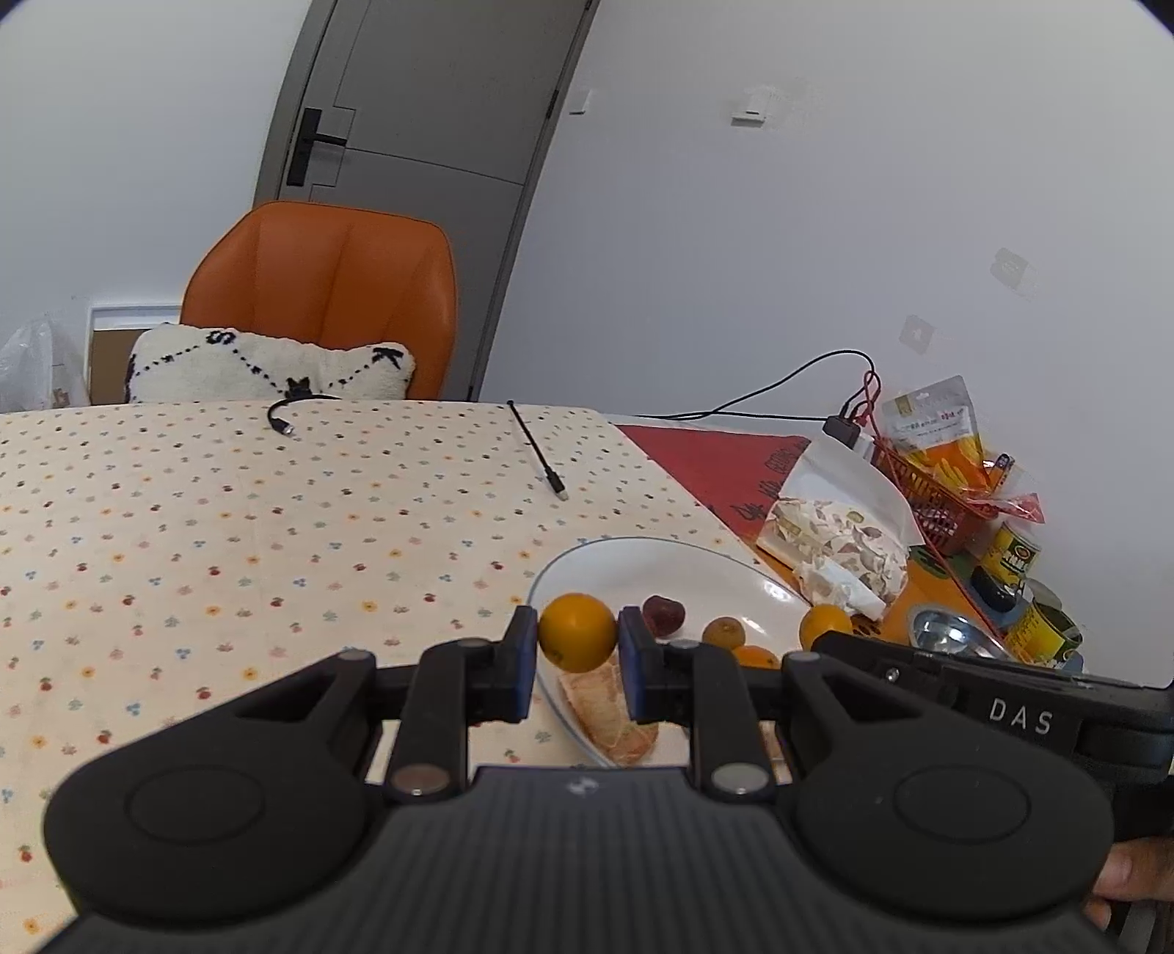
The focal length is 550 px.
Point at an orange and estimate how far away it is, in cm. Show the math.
Location: (577, 627)
Opposite edges: (577, 593), (577, 672)
Size in pixels = 672 - 593 = 79 px
Physical size ≈ 2.2 cm
Distance from the camera = focal length * physical size / size in pixels = 550 * 2.2 / 79 = 15.3 cm
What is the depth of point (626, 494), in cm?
49.1
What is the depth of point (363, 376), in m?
0.75
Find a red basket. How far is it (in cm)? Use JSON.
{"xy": [947, 518], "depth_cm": 62.1}
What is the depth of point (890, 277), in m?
0.78
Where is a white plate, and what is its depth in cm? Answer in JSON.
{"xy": [621, 571], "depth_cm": 33.7}
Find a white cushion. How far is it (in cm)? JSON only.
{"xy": [177, 362], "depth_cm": 62.5}
